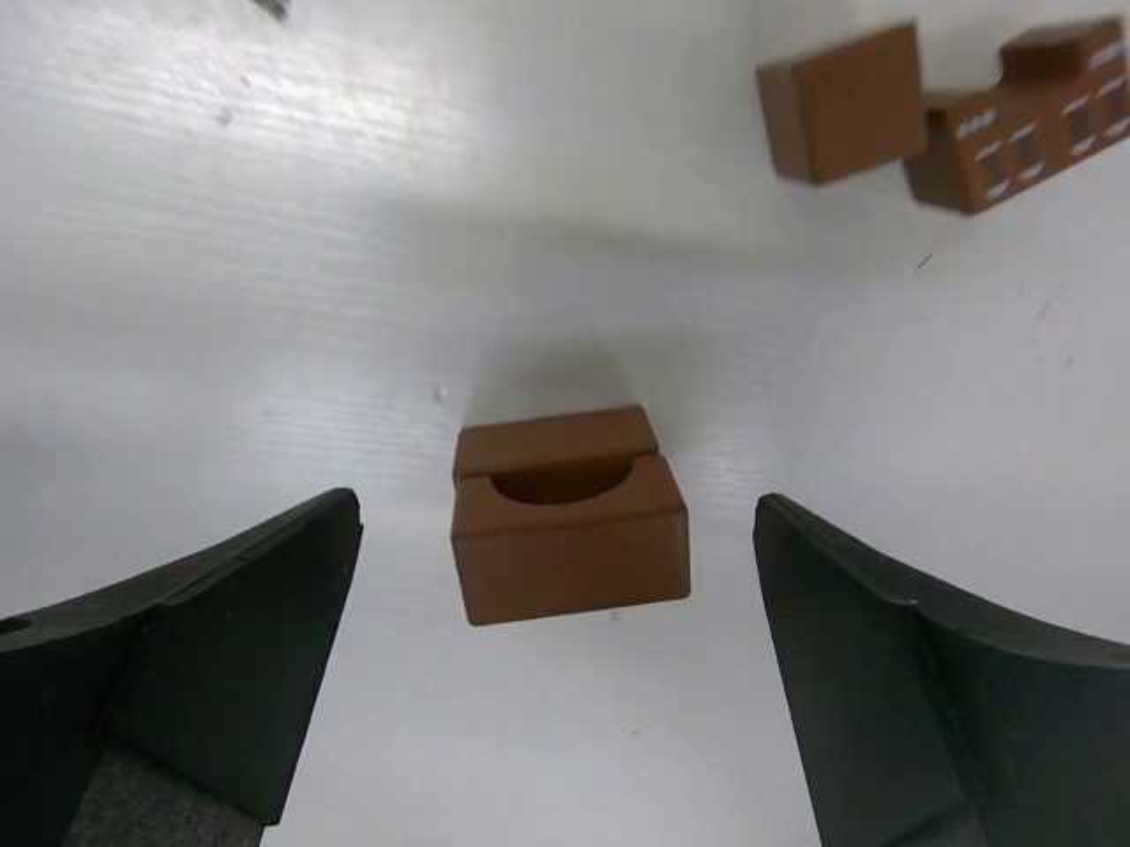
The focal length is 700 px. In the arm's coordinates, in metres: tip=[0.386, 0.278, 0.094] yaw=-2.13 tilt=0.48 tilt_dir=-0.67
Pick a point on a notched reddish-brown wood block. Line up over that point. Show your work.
Notched reddish-brown wood block: at (571, 510)
Where the gripper would land: (549, 387)
Error right in the image ≈ 0.005 m
Error up in the image ≈ -0.013 m
Image right, in the arm's axes = (cos(yaw), sin(yaw)) = (cos(-2.13), sin(-2.13)) = (-0.531, -0.848)
Image up, in the arm's axes = (-sin(yaw), cos(yaw)) = (0.848, -0.531)
Move = error right · image right + error up · image up = 0.005 · (-0.531, -0.848) + (-0.013) · (0.848, -0.531) = (-0.014, 0.003) m
New position = tip + move = (0.386, 0.278) + (-0.014, 0.003) = (0.372, 0.281) m
Distance to move = √((-0.014)² + 0.003²) = 0.014 m
Already lined up (within 0.02 m)? 0.014 < 0.02, so yes
